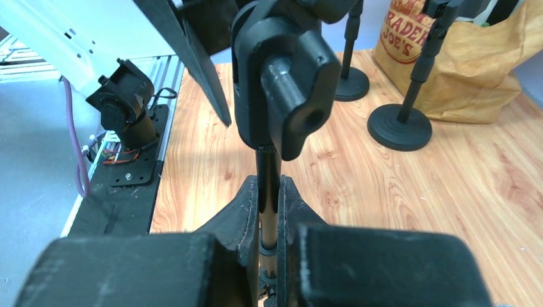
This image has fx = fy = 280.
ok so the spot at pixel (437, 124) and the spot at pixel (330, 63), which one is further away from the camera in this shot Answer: Farther: the spot at pixel (437, 124)
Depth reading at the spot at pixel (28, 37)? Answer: 34.1 cm from the camera.
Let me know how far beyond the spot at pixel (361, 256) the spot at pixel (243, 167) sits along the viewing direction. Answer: Roughly 43.5 cm farther from the camera.
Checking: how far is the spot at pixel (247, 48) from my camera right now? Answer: The depth is 7.2 cm.
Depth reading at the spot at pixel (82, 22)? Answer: That's 63.3 cm.
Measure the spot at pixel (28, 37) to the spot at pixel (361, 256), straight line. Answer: It's about 46.6 cm.
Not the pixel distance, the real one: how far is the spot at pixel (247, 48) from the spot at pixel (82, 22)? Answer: Approximately 75.6 cm.
